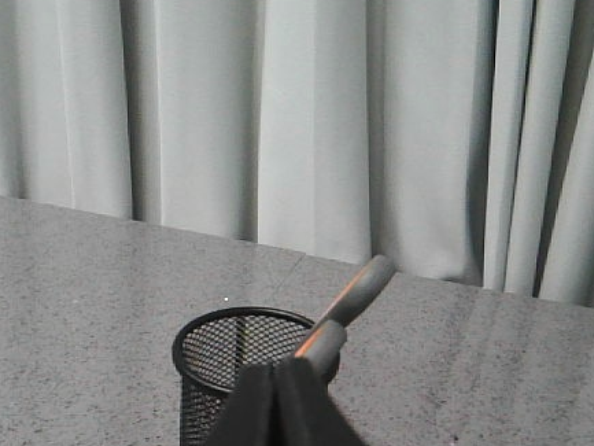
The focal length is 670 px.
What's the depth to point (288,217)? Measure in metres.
It's about 0.717 m away.
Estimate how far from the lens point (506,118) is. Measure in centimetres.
Its depth is about 64.2 cm.
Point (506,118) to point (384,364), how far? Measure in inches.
Just about 10.6 in.
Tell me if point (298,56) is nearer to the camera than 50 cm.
No
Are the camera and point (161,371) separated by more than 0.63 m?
No
